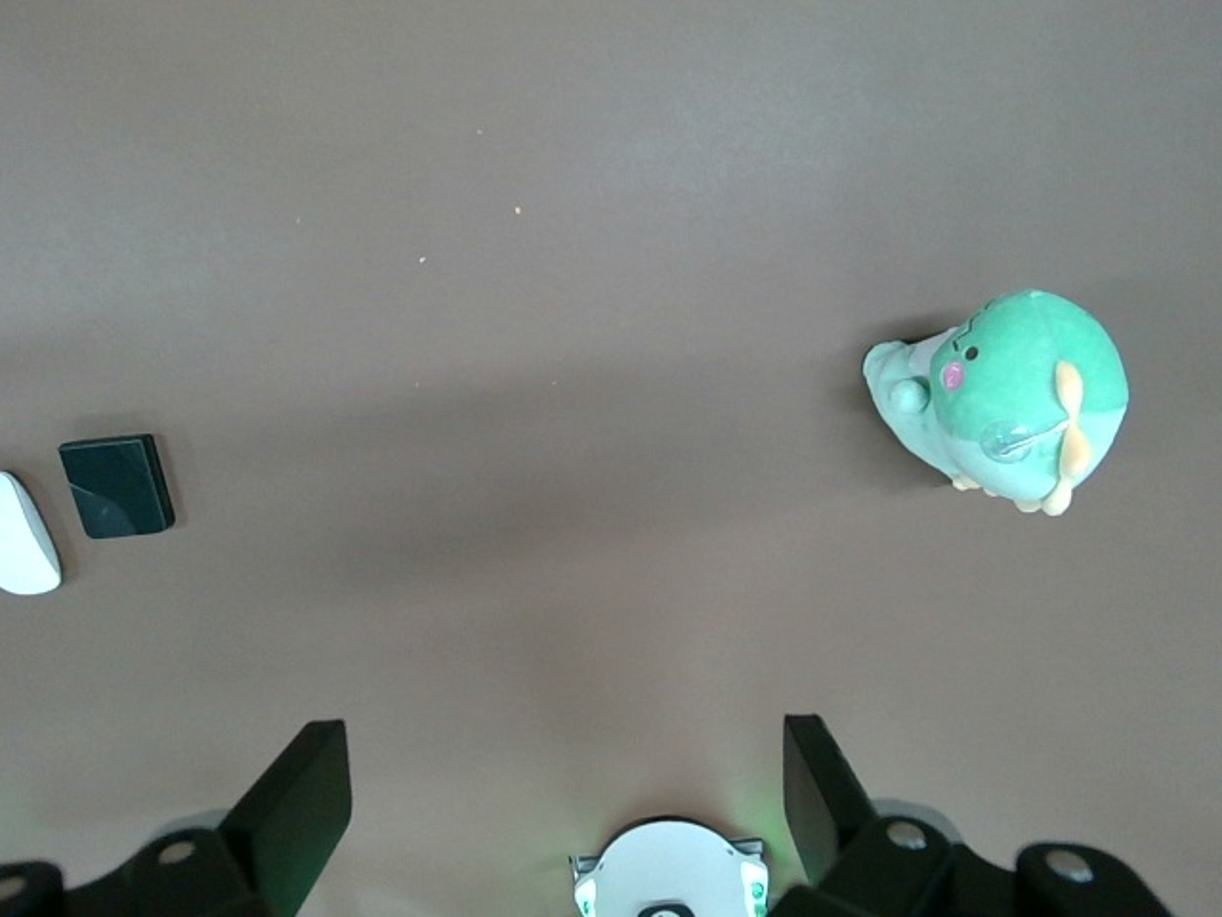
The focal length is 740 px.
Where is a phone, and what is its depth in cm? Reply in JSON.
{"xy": [117, 488], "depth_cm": 60.4}
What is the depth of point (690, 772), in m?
0.685
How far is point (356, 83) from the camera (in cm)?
52.8
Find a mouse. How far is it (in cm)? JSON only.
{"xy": [25, 535], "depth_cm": 62.2}
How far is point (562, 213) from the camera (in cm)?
54.9
